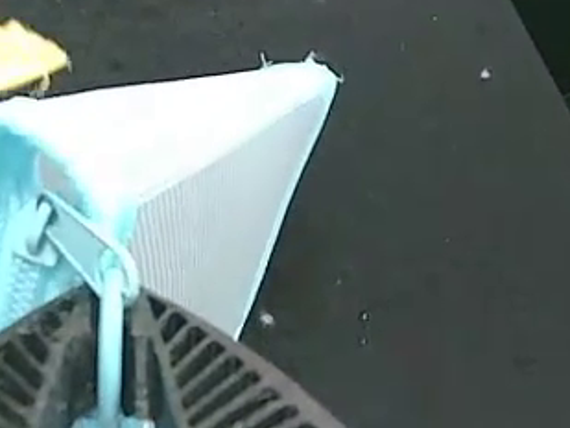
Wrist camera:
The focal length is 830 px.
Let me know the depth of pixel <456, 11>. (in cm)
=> about 44.2 centimetres
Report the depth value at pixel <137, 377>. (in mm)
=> about 121 millimetres
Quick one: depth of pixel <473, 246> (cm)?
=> about 39.6 centimetres
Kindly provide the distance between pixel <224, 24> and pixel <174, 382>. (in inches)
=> about 11.1 inches
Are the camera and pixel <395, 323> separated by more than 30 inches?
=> nope
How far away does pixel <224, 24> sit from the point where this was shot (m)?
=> about 0.370 metres
